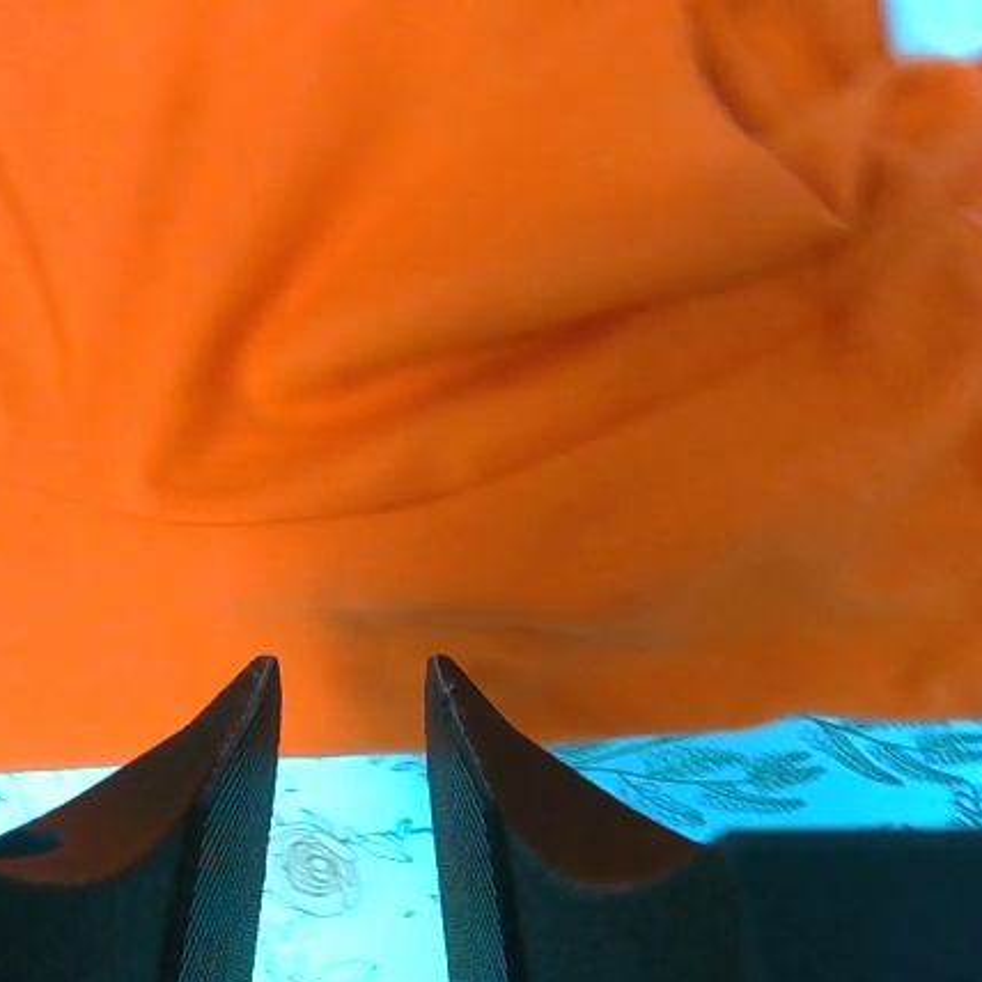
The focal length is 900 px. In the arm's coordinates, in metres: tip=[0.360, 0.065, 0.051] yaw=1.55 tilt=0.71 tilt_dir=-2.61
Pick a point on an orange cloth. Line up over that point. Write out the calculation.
Orange cloth: at (95, 354)
Where the gripper would land: (419, 617)
Gap right in the picture ~ -0.066 m
Gap up in the picture ~ 0.050 m
Picture right, in the arm's axes = (cos(yaw), sin(yaw)) = (cos(1.55), sin(1.55)) = (0.021, 1.000)
Picture up, in the arm's axes = (-sin(yaw), cos(yaw)) = (-1.000, 0.021)
Move = gap right * picture right + gap up * picture up = -0.066 * (0.021, 1.000) + 0.050 * (-1.000, 0.021) = (-0.051, -0.065) m
Target = tip + move = (0.360, 0.065) + (-0.051, -0.065) = (0.309, 0.000) m
Distance to move = sqrt((-0.051)**2 + (-0.065)**2) = 0.083 m
Lined up already (within 0.02 m)? 0.083 >= 0.02, so no
